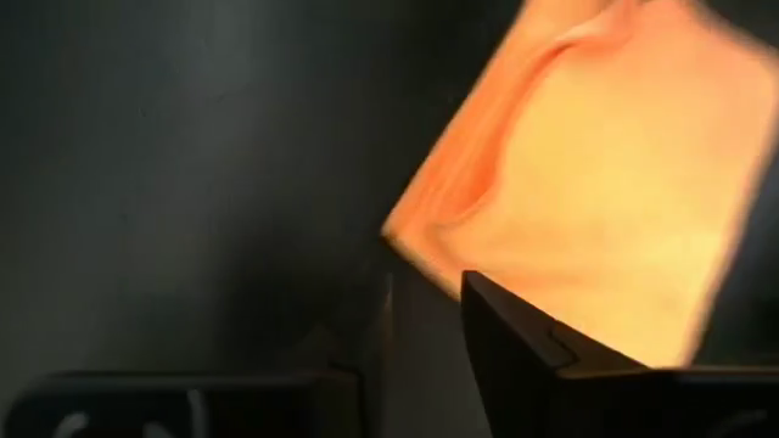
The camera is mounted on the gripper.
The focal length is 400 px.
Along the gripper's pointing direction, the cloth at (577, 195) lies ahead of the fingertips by 3 inches.
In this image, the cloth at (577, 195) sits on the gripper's right.
